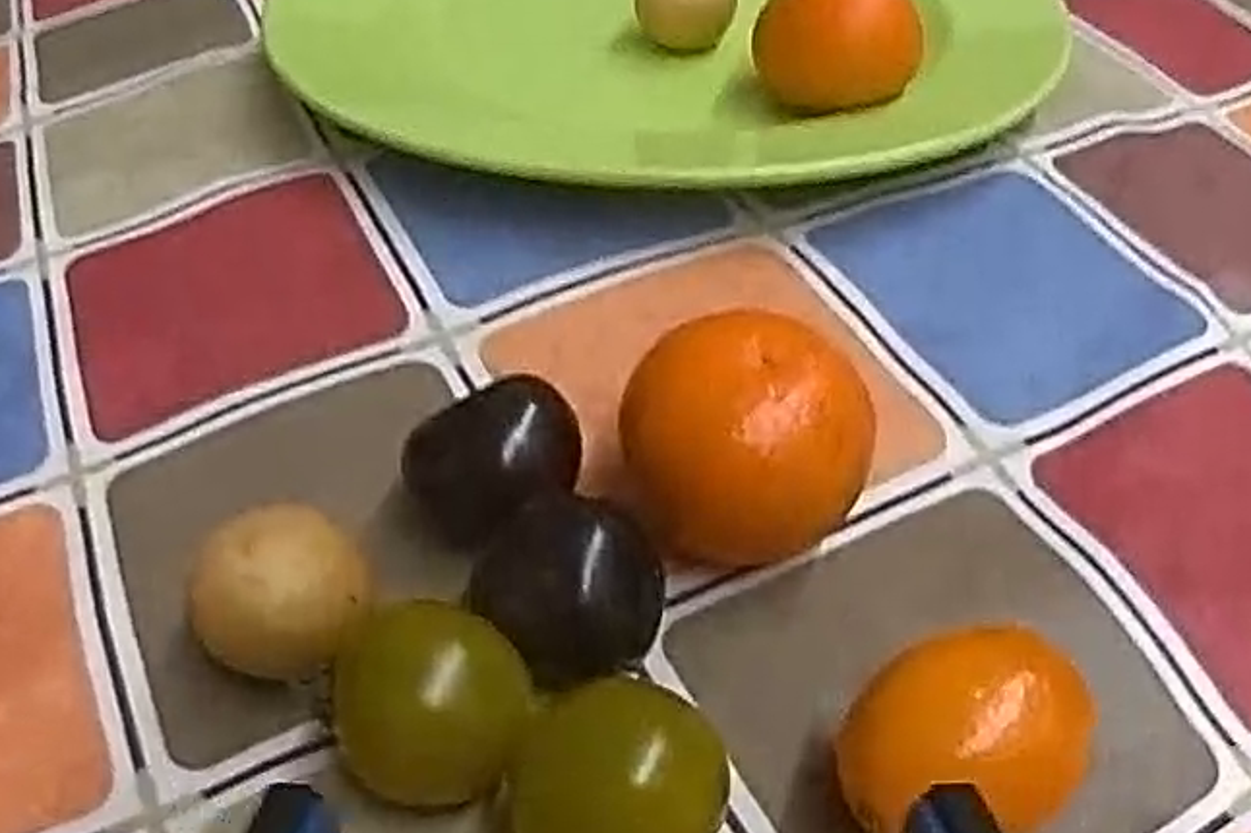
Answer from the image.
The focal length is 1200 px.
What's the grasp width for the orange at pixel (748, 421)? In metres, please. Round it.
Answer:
Approx. 0.04 metres
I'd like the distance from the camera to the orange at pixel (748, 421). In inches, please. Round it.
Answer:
Approx. 7 inches
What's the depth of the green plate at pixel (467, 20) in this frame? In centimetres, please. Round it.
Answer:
Approx. 32 centimetres
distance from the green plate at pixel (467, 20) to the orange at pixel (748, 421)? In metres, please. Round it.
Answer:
Approx. 0.20 metres
